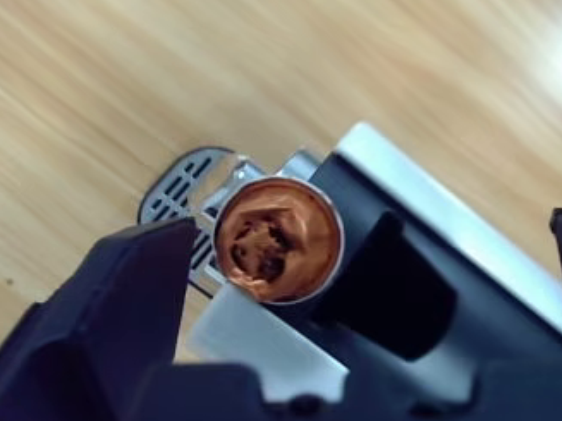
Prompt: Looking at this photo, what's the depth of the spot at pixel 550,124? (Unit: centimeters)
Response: 39.6cm

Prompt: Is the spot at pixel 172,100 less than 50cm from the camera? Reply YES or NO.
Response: YES

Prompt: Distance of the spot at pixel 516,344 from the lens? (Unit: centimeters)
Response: 14.6cm

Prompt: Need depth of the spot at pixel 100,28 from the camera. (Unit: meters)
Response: 0.374m

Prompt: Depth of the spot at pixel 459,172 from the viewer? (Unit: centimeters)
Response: 38.4cm

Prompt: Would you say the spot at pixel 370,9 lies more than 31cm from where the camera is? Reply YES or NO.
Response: YES

